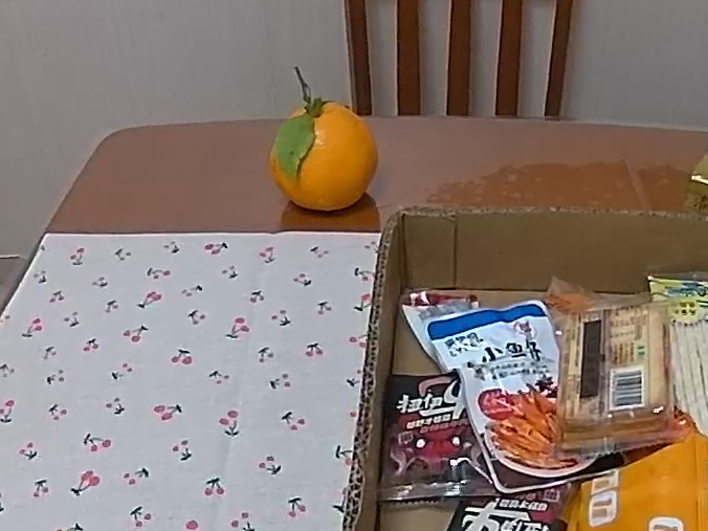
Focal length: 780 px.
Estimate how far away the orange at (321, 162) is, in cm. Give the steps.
True span: about 8.2 cm
Endpoints: (307, 208), (340, 104)
Span in the image = sqrt((340 - 307)^2 + (208 - 104)^2) = 109 px
Distance from the camera = focal length * true span / span in the image = 780 * 8.2 / 109 = 58.7 cm
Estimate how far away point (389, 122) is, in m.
0.687
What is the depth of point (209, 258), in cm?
55.1
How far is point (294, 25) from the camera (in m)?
1.274
